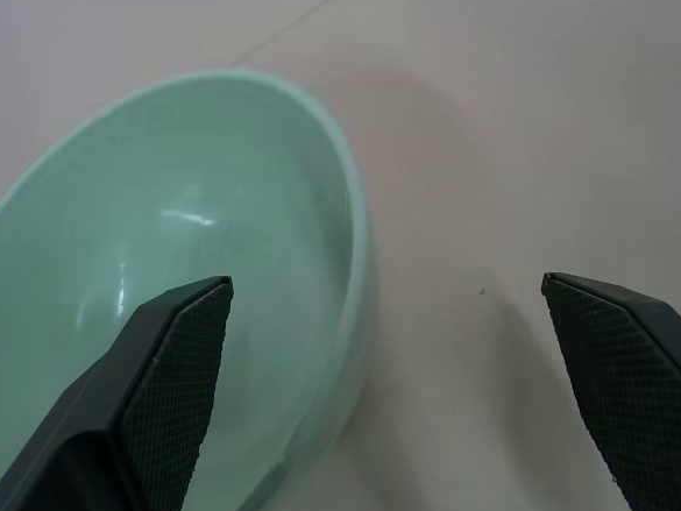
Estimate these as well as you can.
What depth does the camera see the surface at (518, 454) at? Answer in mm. ~113 millimetres
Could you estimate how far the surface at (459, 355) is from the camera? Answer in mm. ~130 millimetres
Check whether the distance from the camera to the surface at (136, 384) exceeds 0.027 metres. yes
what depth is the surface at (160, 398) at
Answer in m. ~0.067 metres
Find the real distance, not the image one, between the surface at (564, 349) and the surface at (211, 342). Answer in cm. ~7.3 centimetres
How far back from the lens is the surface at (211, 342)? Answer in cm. ~9.0 centimetres
